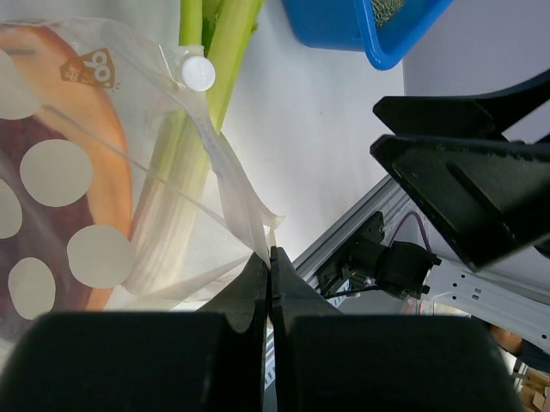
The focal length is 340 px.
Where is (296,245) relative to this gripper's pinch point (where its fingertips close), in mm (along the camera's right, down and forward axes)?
(32, 35, 359)

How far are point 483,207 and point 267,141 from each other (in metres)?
0.30

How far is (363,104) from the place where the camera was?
1.805ft

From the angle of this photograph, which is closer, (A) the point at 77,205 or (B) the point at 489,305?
(A) the point at 77,205

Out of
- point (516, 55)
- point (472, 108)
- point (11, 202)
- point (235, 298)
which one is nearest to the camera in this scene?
point (235, 298)

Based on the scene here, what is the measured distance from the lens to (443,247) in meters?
0.86

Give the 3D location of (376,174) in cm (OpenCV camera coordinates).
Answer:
(19.0, -6.5, 63.2)

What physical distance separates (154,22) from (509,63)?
57.5 centimetres

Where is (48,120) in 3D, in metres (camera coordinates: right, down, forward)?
(-0.171, -0.066, 0.248)

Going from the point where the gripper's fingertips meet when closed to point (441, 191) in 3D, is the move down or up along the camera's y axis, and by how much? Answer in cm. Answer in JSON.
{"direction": "up", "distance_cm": 2.8}

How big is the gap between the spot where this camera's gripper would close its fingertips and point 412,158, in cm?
8.4

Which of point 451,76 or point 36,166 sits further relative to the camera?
point 451,76

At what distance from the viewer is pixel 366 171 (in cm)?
60.3

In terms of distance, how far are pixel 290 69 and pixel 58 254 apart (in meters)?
0.33

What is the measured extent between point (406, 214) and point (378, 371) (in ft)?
2.56

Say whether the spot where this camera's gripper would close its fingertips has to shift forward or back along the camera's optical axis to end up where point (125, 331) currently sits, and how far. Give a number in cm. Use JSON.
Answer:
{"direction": "back", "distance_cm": 11.8}

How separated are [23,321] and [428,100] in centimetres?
36.2

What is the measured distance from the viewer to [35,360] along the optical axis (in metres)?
0.03

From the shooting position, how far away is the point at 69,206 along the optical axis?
259 mm

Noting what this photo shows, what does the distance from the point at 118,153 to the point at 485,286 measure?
1.607 ft

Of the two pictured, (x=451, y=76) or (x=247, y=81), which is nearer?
(x=247, y=81)

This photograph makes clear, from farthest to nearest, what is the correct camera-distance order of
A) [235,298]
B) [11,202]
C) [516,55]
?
[516,55]
[11,202]
[235,298]

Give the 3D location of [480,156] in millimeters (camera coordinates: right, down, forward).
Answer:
(96, -25, 156)

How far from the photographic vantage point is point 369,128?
0.58 metres

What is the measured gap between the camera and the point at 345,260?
1.967ft

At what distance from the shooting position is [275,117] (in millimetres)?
423

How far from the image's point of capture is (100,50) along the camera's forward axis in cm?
25.2
